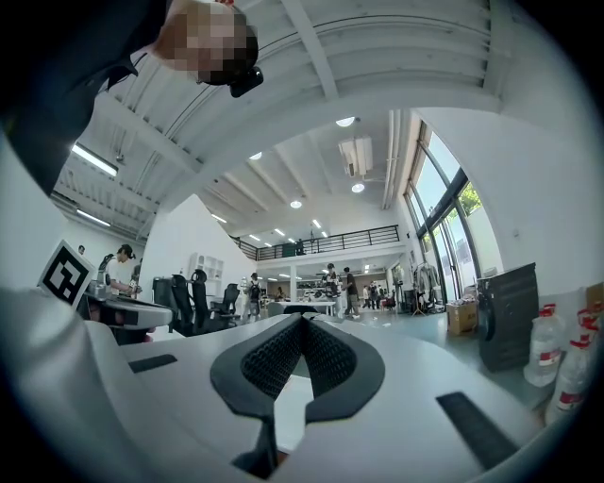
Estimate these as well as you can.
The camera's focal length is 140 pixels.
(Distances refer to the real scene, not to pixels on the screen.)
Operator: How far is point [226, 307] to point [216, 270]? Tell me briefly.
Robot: Straight line: 4 feet.
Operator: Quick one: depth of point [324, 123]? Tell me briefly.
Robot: Its depth is about 3 feet.
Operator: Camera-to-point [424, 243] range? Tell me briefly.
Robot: I'd say 13 feet.
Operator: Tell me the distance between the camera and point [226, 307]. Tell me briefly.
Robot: Depth: 10 feet.
